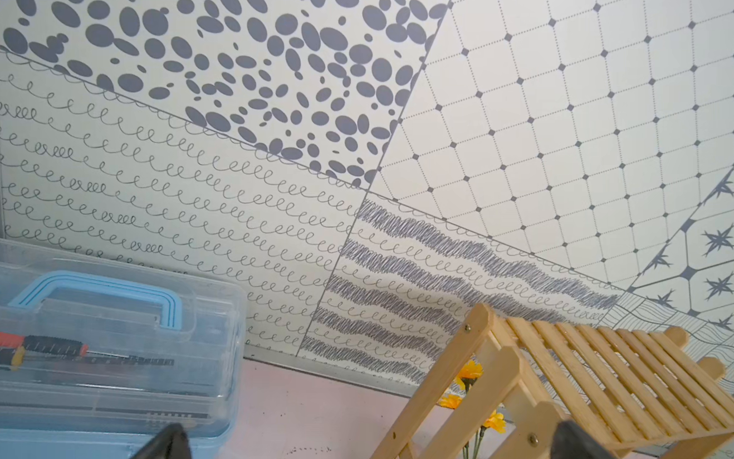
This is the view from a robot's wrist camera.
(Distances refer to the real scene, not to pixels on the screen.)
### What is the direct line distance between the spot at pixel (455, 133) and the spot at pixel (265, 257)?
~27.1cm

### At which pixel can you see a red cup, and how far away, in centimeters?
I don't see a red cup.

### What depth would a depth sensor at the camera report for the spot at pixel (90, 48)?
~35.7cm

